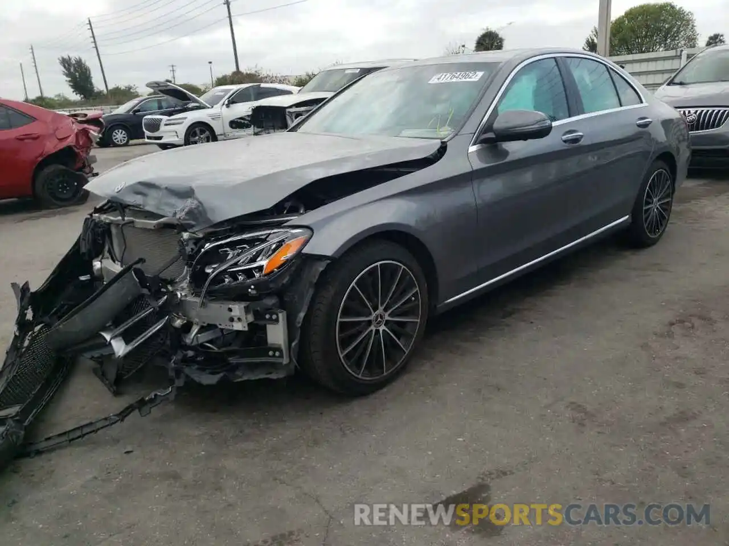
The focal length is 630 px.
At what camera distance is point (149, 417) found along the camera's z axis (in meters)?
3.23

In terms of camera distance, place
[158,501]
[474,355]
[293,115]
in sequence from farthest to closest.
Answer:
[293,115], [474,355], [158,501]

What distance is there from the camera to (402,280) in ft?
10.9

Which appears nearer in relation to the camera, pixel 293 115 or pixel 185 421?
pixel 185 421

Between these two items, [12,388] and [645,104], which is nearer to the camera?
[12,388]

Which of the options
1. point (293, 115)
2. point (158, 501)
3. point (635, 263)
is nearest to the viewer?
point (158, 501)

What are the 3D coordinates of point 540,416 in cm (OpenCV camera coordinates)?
(85, 70, 305)

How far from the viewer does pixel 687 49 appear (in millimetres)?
16312

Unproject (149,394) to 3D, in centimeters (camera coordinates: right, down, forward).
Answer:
(-106, 60, 311)

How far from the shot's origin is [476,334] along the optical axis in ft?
13.2

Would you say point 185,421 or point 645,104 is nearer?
point 185,421

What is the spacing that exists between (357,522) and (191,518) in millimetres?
653

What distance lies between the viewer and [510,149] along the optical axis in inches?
151

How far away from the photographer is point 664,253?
5.47 m

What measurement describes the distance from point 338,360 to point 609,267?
3028mm

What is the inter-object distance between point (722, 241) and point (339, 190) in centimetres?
422

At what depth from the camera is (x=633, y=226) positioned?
533cm

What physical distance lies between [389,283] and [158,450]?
1.37 metres

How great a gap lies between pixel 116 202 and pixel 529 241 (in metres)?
2.49

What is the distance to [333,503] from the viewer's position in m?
2.53

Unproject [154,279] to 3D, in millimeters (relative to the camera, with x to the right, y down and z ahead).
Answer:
(-1009, 31, 3033)

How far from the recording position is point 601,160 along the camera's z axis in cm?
457

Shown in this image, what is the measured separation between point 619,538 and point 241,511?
56.2 inches
